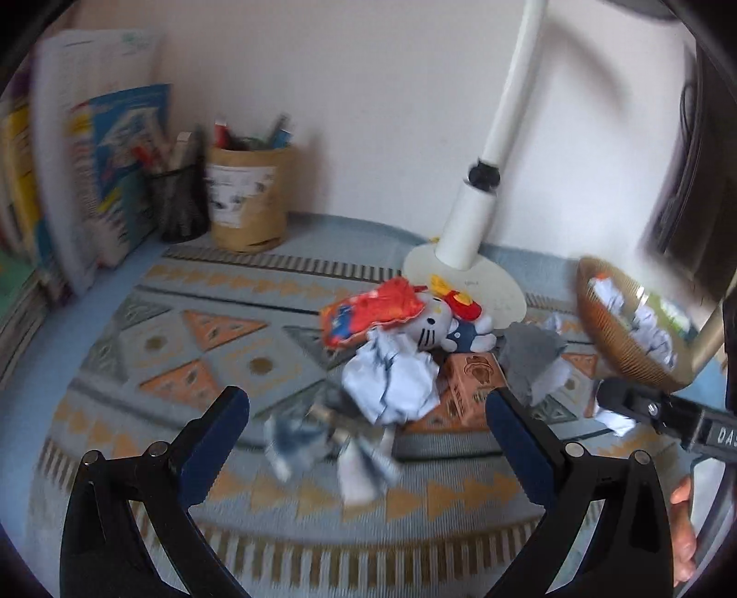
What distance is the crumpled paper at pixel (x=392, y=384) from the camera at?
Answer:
6.6 inches from the camera.
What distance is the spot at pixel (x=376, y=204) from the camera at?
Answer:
14.2 inches from the camera.
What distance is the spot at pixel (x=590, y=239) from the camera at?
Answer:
14.7 inches from the camera.
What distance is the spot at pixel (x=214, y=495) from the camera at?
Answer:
4.8 inches from the camera.
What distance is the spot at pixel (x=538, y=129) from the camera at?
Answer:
10.7 inches from the camera.
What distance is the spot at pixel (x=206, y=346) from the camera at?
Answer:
7.9 inches from the camera.
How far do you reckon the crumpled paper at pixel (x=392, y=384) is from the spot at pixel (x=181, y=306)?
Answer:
It's about 8.0 inches.
